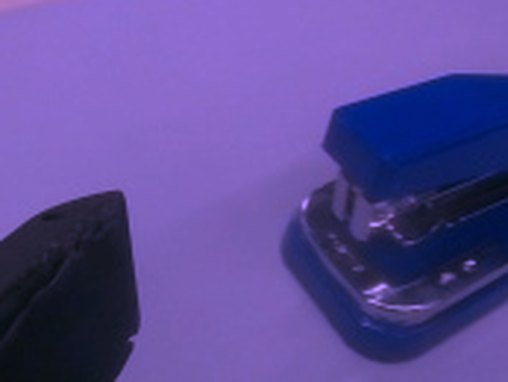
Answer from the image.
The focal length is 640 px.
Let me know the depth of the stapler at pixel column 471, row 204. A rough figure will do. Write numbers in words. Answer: One hundred seventy-six millimetres
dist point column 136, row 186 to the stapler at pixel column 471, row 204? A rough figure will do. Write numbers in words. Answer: One hundred eight millimetres
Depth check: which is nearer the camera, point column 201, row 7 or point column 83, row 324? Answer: Point column 83, row 324
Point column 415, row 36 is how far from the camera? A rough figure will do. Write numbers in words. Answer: Two hundred eighty-six millimetres
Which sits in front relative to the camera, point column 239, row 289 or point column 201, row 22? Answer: Point column 239, row 289
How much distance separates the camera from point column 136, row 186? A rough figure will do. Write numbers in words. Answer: Two hundred eighteen millimetres
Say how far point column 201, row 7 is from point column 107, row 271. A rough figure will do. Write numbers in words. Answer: Two hundred thirty-six millimetres
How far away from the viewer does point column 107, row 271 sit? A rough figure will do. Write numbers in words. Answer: Eighty-seven millimetres
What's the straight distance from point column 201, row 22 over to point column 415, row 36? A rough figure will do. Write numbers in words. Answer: Ninety-eight millimetres
